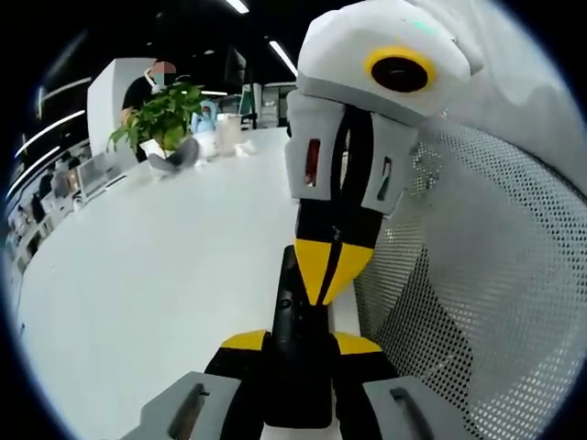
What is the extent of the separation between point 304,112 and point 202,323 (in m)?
0.16

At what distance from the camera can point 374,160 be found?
0.315 ft

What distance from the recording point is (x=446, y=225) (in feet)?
0.46

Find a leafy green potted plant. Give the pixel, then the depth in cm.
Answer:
(163, 117), 38.0 cm

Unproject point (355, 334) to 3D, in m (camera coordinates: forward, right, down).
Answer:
(0.128, 0.037, 0.071)

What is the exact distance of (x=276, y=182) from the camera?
1.154 feet

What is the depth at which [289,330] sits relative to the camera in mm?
104

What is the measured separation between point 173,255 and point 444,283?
277mm

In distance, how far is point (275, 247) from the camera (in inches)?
8.08

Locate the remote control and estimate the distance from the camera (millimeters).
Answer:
(295, 353), 92 millimeters

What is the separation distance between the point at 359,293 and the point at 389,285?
36 millimetres

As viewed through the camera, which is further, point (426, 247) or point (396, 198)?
point (426, 247)

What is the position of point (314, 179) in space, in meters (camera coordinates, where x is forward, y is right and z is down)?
(0.097, 0.005, -0.030)

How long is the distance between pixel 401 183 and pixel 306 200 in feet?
0.18

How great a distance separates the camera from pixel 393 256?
0.597ft

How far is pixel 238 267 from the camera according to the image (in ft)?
0.59

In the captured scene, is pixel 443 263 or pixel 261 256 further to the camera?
pixel 261 256

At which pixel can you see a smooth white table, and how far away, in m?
[156,275], 0.164 m

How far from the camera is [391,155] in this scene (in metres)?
0.10

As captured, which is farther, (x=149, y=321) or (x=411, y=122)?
(x=149, y=321)

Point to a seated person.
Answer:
(145, 90)
